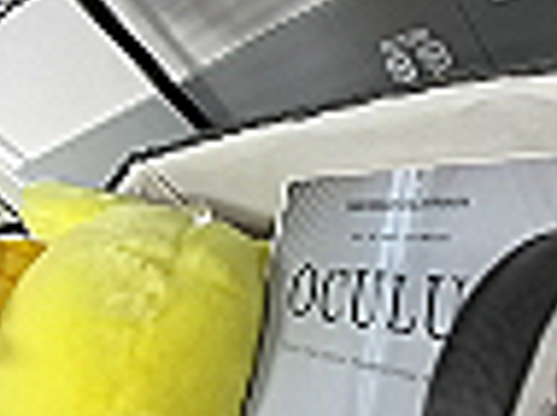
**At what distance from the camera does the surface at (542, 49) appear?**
411 millimeters

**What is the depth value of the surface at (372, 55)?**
516 millimeters

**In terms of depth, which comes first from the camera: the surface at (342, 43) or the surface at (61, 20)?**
The surface at (342, 43)

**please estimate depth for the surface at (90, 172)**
1176 millimeters

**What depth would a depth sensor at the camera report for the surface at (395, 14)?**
467 millimeters

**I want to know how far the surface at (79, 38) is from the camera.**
841 millimeters

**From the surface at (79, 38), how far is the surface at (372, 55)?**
536 millimeters

